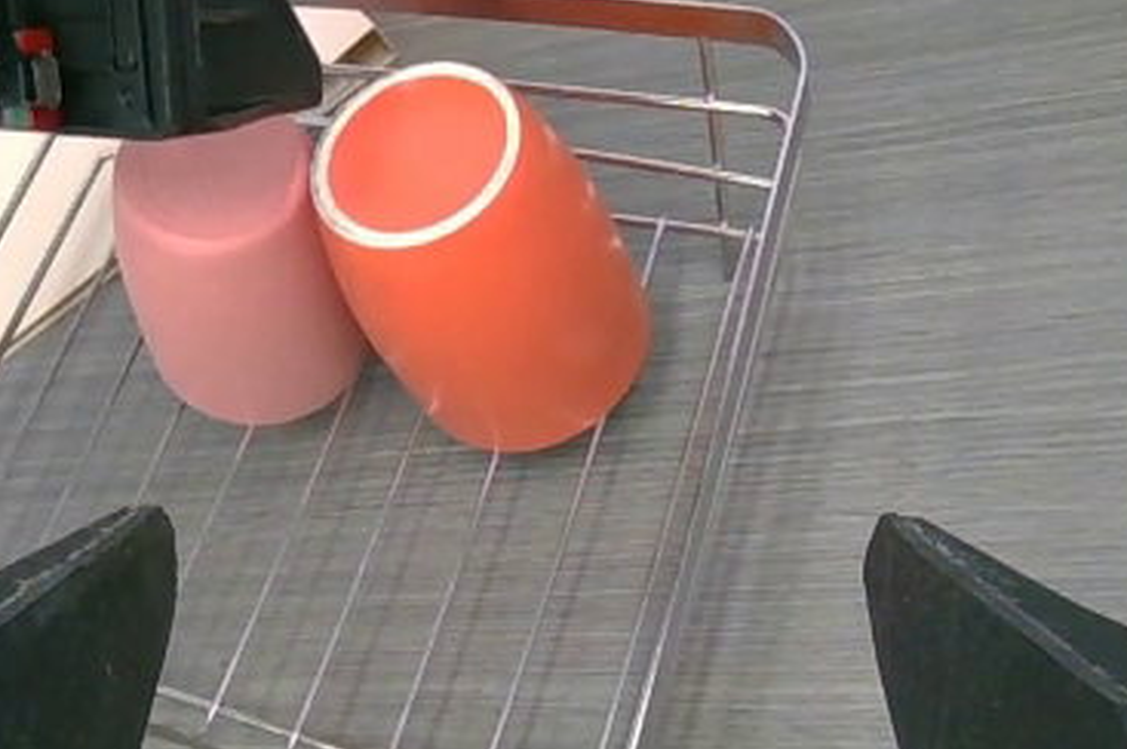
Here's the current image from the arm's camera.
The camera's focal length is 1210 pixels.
Loading items starting from the right side of the image, is the orange cup near (486, 274) loaded before or after the pink cup near (256, 342)?
before
Moving the center of a region of interest from the pink cup near (256, 342) over to the orange cup near (486, 274), is the horizontal move to the left or right?
right
